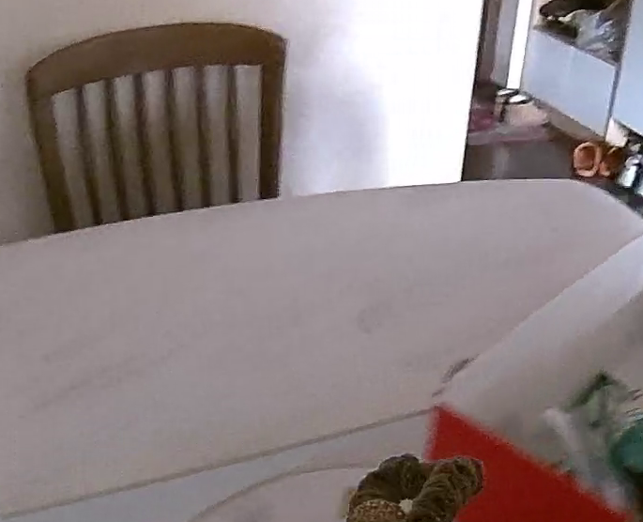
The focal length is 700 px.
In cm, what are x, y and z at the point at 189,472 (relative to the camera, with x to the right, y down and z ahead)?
(-7.6, 11.7, 37.9)

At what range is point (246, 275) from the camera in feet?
1.80

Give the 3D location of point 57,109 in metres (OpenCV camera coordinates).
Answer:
(-0.457, -0.273, 1.144)

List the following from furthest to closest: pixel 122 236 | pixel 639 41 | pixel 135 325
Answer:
pixel 639 41, pixel 122 236, pixel 135 325

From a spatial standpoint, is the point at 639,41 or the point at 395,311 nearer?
the point at 395,311

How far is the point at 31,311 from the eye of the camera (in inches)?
20.08

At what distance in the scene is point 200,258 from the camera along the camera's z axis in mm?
569

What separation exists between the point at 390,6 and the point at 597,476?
1.18 m

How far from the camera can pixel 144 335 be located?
19.11 inches

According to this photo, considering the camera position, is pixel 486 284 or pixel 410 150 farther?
pixel 410 150

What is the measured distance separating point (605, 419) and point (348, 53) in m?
1.07

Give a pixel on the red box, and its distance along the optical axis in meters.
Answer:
(558, 505), 0.244 meters

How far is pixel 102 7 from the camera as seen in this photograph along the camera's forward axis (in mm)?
1121

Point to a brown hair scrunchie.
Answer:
(408, 505)

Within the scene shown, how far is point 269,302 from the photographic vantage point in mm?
518

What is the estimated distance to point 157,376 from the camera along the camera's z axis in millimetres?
448

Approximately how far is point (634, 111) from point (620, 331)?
7.933ft

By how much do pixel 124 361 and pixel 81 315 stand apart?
0.07m

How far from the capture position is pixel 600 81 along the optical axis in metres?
2.69
